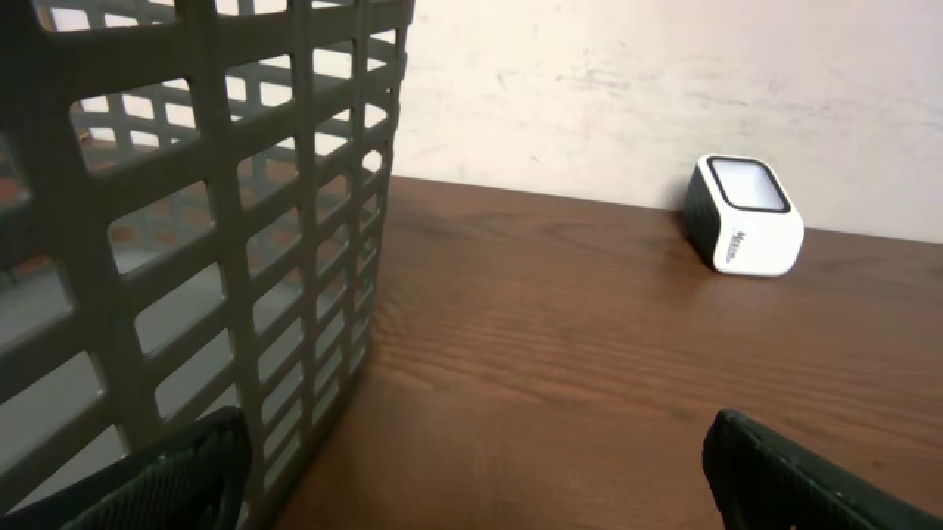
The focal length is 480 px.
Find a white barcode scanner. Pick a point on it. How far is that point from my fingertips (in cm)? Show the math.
Where the fingertips would meet: at (468, 435), depth: about 9.5 cm
White barcode scanner: at (744, 227), depth: about 45.4 cm
Ahead = object depth - fingertip depth = 45.4 - 9.5 = 35.9 cm
Right of the fingertips: about 26.0 cm
Down from the fingertips: about -7.1 cm
Distance = sqrt(ahead^2 + right^2 + down^2) = sqrt(35.9^2 + 26.0^2 + (-7.1)^2) = 44.9 cm
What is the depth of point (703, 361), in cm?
37.3
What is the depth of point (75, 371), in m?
0.259
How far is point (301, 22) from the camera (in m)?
0.131
